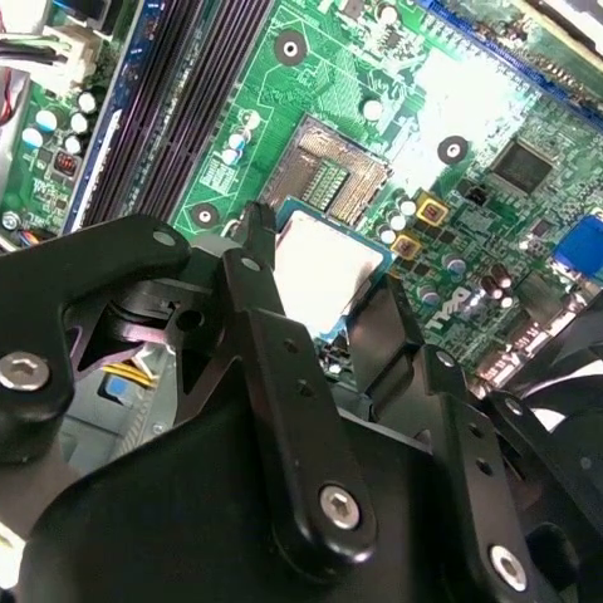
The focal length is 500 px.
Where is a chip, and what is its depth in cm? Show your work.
Position in the image: (519, 166)
Endpoints: (510, 184), (534, 151)
Size in the image = √((534 - 510)² + (184 - 151)²) = 41 px
Physical size ≈ 1.5 cm
Depth = focal length · physical size / size in the image = 500 · 1.5 / 41 = 18.3 cm
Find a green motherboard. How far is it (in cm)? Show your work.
Position in the image: (416, 122)
Endpoints: (246, 69), (573, 224)
Size in the image = √((573 - 246)² + (224 - 69)²) = 362 px
Physical size ≈ 15.2 cm
Depth = focal length · physical size / size in the image = 500 · 15.2 / 362 = 21.0 cm
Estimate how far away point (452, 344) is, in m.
0.249
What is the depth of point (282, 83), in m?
0.187
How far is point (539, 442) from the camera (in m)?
0.113
